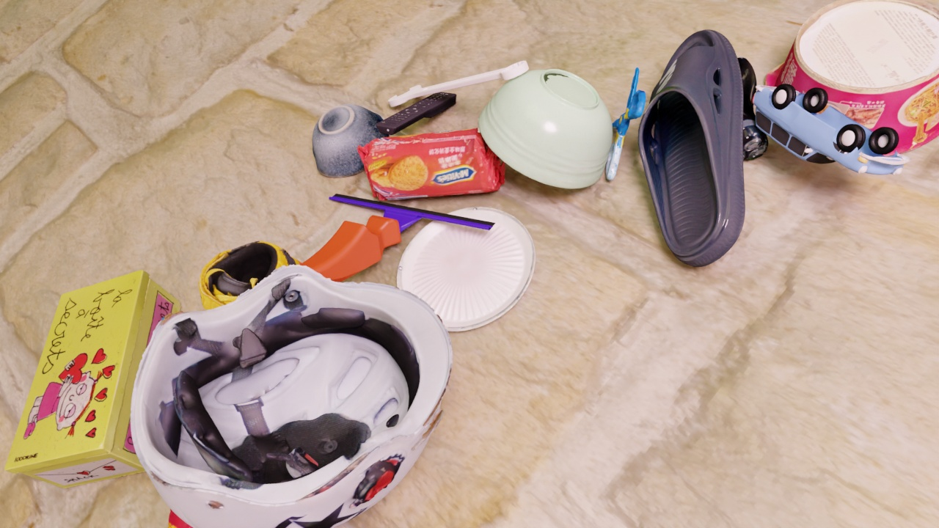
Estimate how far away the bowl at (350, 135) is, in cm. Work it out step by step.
Edge pixels: (346, 105), (346, 177)
Physical size across the line of sight ≈ 9.4 cm
Size in pixels = 177 − 105 = 72 px
Focal length ≈ 670 px
Distance from the camera = focal length × physical size ÷ size in pixels = 670 × 9.4 ÷ 72 = 87.5 cm
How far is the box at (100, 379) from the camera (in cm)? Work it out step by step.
Edge pixels: (132, 272), (68, 486)
Physical size across the line of sight ≈ 25.1 cm
Size in pixels = √((132 − 68)² + (486 − 272)²) = 223 px
Distance from the camera = focal length × physical size ÷ size in pixels = 670 × 25.1 ÷ 223 = 75.4 cm
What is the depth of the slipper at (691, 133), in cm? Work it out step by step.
Edge pixels: (694, 33), (694, 266)
Physical size across the line of sight ≈ 23.4 cm
Size in pixels = 266 − 33 = 233 px
Distance from the camera = focal length × physical size ÷ size in pixels = 670 × 23.4 ÷ 233 = 67.3 cm
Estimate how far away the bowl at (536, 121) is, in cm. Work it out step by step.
Edge pixels: (478, 129), (612, 129)
Physical size across the line of sight ≈ 14.3 cm
Size in pixels = 612 − 478 = 134 px
Distance from the camera = focal length × physical size ÷ size in pixels = 670 × 14.3 ÷ 134 = 71.5 cm
